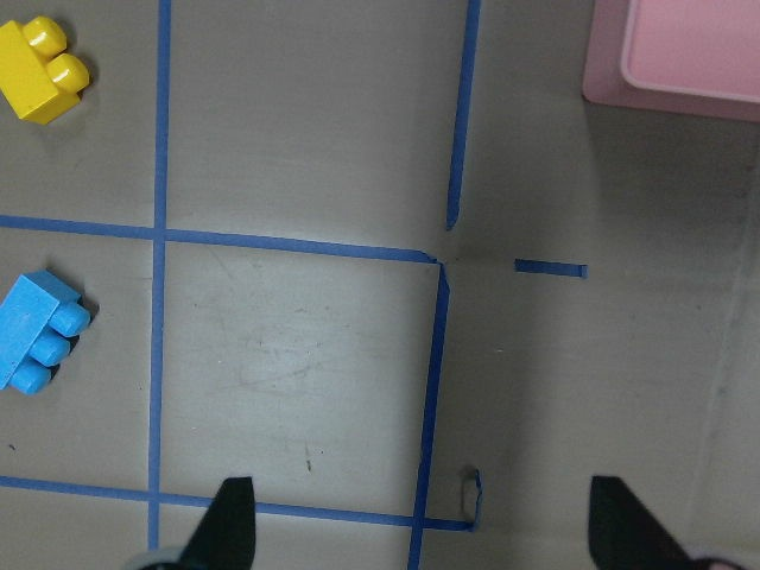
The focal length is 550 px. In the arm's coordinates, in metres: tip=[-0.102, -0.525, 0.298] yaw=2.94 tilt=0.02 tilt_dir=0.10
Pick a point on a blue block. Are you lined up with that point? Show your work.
Blue block: pixel (43, 314)
Where the gripper would land: (407, 311)
Error right in the picture ≈ -0.292 m
Error up in the picture ≈ 0.010 m
Picture right, in the arm's axes = (cos(yaw), sin(yaw)) = (cos(2.94), sin(2.94)) = (-0.980, 0.200)
Picture up, in the arm's axes = (-sin(yaw), cos(yaw)) = (-0.200, -0.980)
Move = error right × picture right + error up × picture up = -0.292 × (-0.980, 0.200) + 0.010 × (-0.200, -0.980) = (0.284, -0.068) m
New position = tip + move = (-0.102, -0.525) + (0.284, -0.068) = (0.182, -0.593) m
Distance to move = √(0.284² + (-0.068)²) = 0.292 m
Lined up (within 0.02 m)? 0.292 ≥ 0.02, so no
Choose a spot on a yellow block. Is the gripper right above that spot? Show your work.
Yellow block: pixel (40, 83)
Where the gripper would land: (407, 311)
Error right in the picture ≈ -0.272 m
Error up in the picture ≈ 0.185 m
Picture right, in the arm's axes = (cos(yaw), sin(yaw)) = (cos(2.94), sin(2.94)) = (-0.980, 0.200)
Picture up, in the arm's axes = (-sin(yaw), cos(yaw)) = (-0.200, -0.980)
Move = error right × picture right + error up × picture up = -0.272 × (-0.980, 0.200) + 0.185 × (-0.200, -0.980) = (0.230, -0.236) m
New position = tip + move = (-0.102, -0.525) + (0.230, -0.236) = (0.128, -0.761) m
Distance to move = √(0.230² + (-0.236)²) = 0.330 m
Lined up (within 0.02 m)? 0.330 ≥ 0.02, so no
